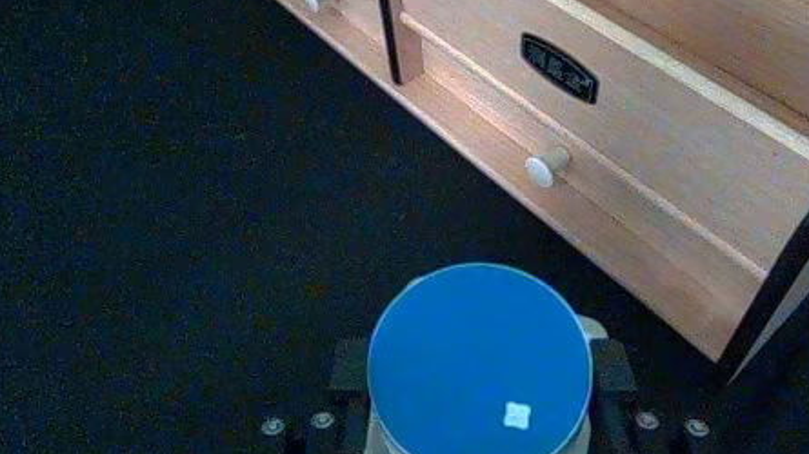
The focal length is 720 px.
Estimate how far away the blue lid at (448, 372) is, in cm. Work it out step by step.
Real size ≈ 4.6 cm
Edge pixels: (369, 372), (591, 372)
Apparent size = 591 - 369 = 222 px
Distance = focal length · real size / apparent size = 720 · 4.6 / 222 = 14.9 cm
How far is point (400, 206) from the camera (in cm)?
26.9
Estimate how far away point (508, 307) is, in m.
0.155
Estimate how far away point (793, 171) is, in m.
0.166
